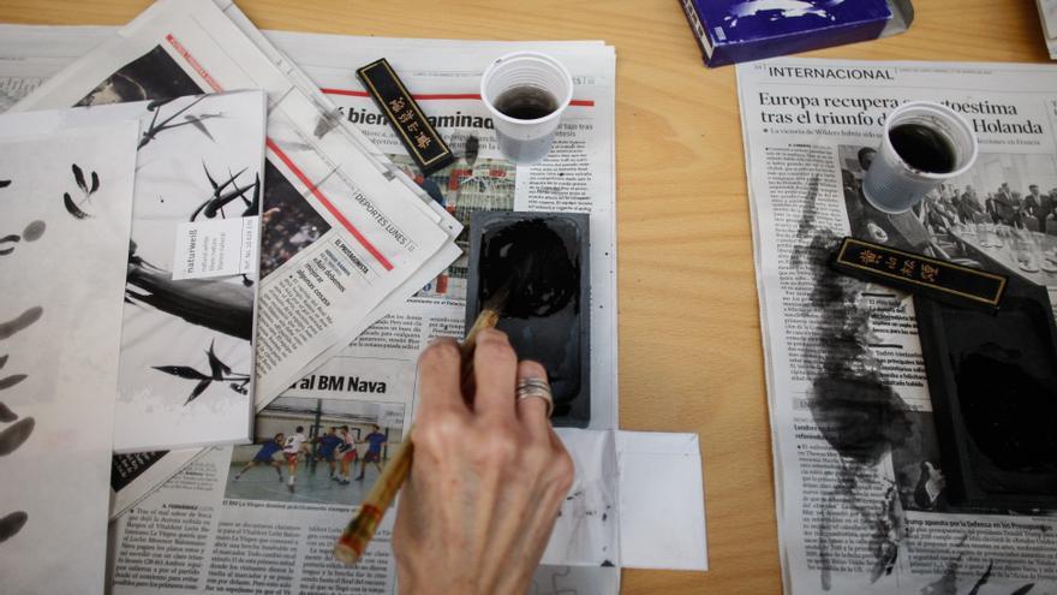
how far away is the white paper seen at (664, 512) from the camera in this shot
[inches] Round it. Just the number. 15
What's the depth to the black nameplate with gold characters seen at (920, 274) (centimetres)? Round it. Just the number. 43
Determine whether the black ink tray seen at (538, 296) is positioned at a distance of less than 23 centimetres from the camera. No.
